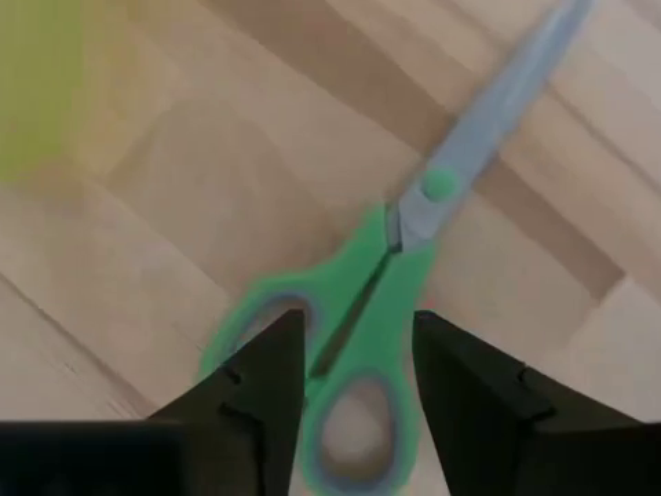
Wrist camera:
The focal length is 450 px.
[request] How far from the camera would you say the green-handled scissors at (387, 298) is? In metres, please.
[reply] around 0.141 m
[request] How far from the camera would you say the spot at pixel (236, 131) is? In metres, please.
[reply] around 0.144 m
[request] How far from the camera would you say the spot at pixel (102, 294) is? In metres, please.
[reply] around 0.145 m
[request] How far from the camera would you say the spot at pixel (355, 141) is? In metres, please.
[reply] around 0.143 m
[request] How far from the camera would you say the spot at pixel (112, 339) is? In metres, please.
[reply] around 0.145 m
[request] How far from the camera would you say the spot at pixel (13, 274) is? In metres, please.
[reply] around 0.147 m
